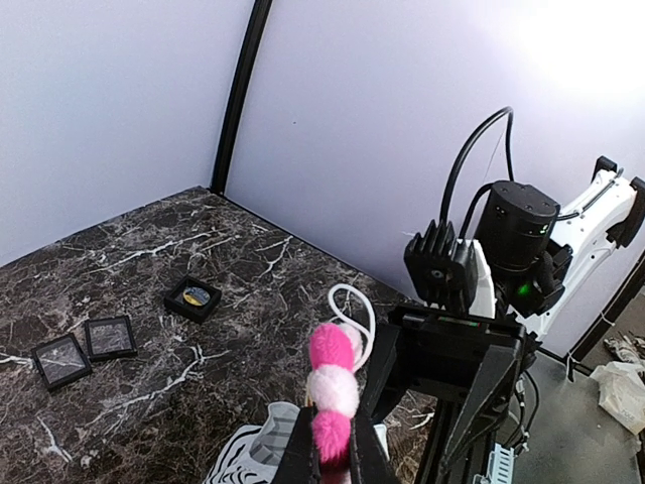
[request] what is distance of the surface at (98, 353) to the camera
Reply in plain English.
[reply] Roughly 14.9 inches from the viewpoint.
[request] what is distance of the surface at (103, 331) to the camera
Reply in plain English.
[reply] Roughly 16.2 inches from the viewpoint.
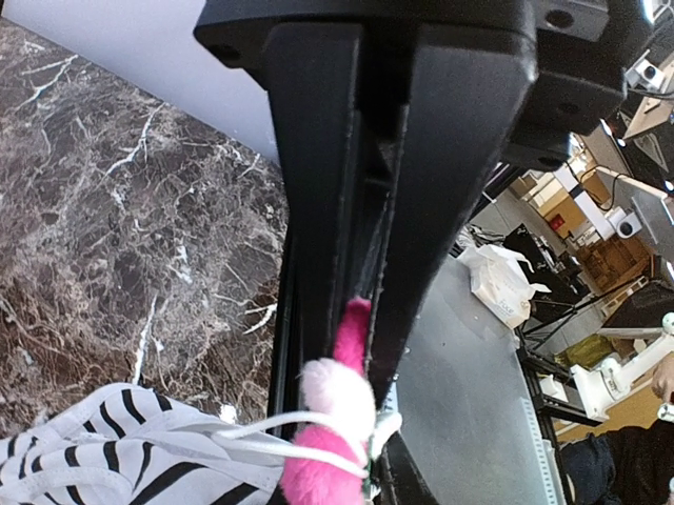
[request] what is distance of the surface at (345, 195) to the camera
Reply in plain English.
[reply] Roughly 2.4 inches from the viewpoint.
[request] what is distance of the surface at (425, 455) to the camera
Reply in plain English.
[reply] Roughly 13.7 inches from the viewpoint.
